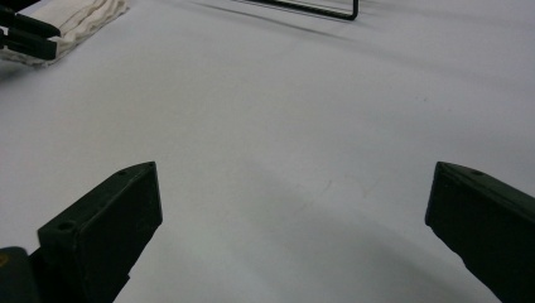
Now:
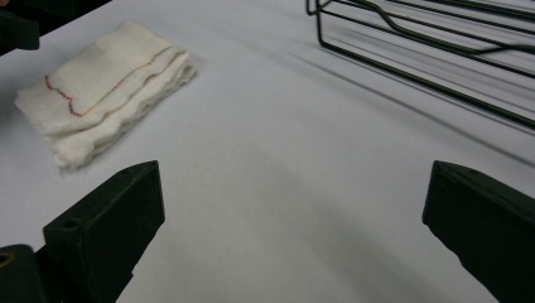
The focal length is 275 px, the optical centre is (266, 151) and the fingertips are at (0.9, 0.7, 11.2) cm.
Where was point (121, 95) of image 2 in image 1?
[72, 22]
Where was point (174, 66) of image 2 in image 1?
[109, 1]
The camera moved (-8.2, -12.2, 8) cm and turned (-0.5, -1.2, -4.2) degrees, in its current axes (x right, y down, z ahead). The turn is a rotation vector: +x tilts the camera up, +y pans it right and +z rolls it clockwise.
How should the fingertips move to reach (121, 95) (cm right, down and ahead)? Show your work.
In image 1: (72, 22)
Lens distortion: small
Without the rotation = (72, 22) rotated by (0.5, 1.2, 4.2) degrees = (90, 7)
Shift in y = 7 - 95 = -88 px
Pixels from centre = 7 - 151 = -144 px
Depth = (focal length * move down - pixels from centre * move ahead) / shift = (275 * (-12.2) - (-144) * 8) / (-88) = (-3355 - (-1152)) / (-88) = -2203 / (-88) = 25.0 cm
Right of the camera ~ -13.3 cm
Down from the camera ~ -5.1 cm
Offset = (right, down, depth) - fingertips = (-13.3, -5.1, 25.0) - (0.9, 0.7, 11.2) = (-14.2, -5.8, 13.8) cm
Is that point where the fingertips would close? no
